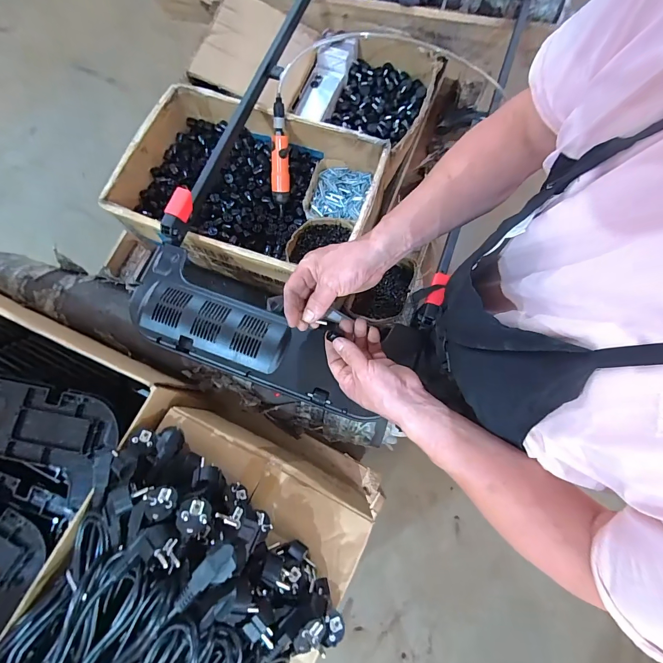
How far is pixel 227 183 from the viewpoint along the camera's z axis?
2.778 ft

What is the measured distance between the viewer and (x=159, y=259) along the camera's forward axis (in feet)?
2.058

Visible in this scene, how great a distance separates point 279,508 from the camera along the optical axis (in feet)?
1.662

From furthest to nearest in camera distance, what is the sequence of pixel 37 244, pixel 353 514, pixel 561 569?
pixel 37 244
pixel 353 514
pixel 561 569

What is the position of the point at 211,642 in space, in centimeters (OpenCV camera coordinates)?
(-12.1, 31.1, 35.9)

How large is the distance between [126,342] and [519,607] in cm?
150.0

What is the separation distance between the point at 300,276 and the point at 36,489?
21.75 inches

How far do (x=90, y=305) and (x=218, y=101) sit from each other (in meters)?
0.536

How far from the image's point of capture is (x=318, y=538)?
1.597 ft

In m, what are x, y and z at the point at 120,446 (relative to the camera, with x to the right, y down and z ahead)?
(-0.290, 0.158, 0.492)

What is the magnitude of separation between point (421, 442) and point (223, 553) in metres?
0.248

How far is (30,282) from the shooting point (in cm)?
66.2

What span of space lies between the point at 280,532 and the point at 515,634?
1.263 meters

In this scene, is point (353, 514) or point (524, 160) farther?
point (353, 514)

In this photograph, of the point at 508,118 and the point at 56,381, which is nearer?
the point at 508,118

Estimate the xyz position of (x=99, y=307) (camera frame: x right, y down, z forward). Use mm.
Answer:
(-417, -43, 644)

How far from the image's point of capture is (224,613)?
0.345 meters

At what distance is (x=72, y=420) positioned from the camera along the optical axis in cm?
57.3

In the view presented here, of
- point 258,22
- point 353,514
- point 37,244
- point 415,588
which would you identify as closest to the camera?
point 353,514

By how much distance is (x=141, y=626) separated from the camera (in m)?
0.371

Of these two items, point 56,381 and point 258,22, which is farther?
point 258,22

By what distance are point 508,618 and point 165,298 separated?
59.48 inches

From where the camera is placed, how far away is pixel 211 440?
526 mm
